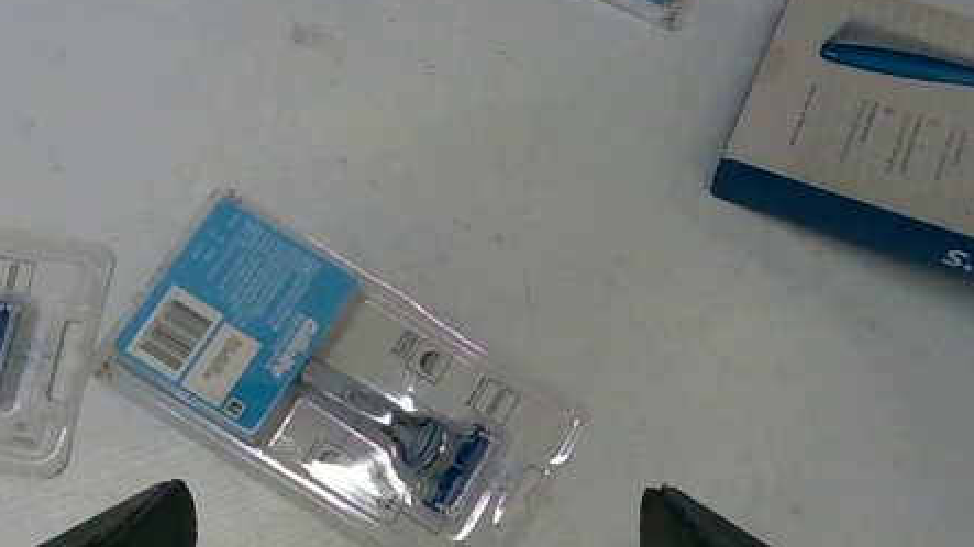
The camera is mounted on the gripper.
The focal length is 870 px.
Guess how far the blister pack located at (269, 348) is from the lens.
Maybe 35.6 cm.
distance camera the barcode located at (181, 324)
Somewhere near 35.3 cm.
Would the gripper have to move left or right to meet the handle located at (876, 60)?
Right, as far as I can tell.
